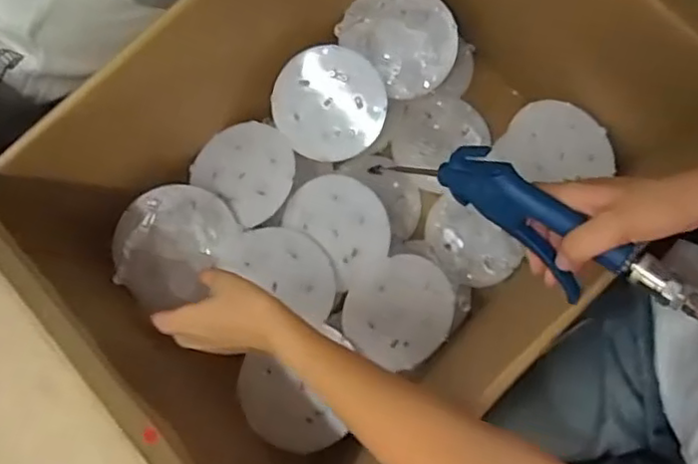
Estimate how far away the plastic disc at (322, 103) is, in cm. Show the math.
Edge pixels: (332, 43), (331, 163)
Real span ≈ 13.9 cm
Apparent span = √((332 − 331)² + (163 − 43)²) = 120 px
Focal length ≈ 640 px
Depth = focal length × real span / apparent span = 640 × 13.9 / 120 = 74.1 cm
